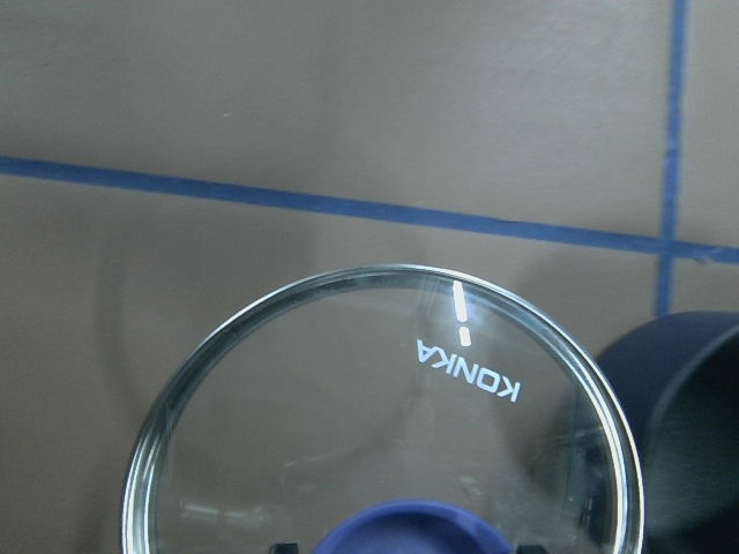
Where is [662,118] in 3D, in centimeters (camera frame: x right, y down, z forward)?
(17.3, -9.6, 31.8)

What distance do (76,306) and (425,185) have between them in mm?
204

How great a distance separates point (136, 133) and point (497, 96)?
20.5 centimetres

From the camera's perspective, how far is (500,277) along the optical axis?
30.9 centimetres

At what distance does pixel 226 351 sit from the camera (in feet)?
0.694

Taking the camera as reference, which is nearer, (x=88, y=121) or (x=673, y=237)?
(x=88, y=121)

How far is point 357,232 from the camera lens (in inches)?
11.98

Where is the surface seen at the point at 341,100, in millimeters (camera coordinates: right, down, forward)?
(-16, -102, 306)

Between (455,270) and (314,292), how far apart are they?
0.385ft

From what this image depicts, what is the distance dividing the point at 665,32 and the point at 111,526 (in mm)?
426

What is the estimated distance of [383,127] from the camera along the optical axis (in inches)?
12.09

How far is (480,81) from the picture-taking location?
0.312 m

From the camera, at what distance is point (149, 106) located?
0.299 meters

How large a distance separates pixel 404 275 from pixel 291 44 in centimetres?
17.0

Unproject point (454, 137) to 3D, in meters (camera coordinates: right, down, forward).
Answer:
(0.049, -0.082, 0.310)

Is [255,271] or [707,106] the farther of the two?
[707,106]

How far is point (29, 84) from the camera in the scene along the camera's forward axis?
29.5 cm

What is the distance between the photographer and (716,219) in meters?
0.318

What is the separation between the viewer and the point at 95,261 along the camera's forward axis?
0.966 feet

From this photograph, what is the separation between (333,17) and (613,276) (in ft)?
0.723
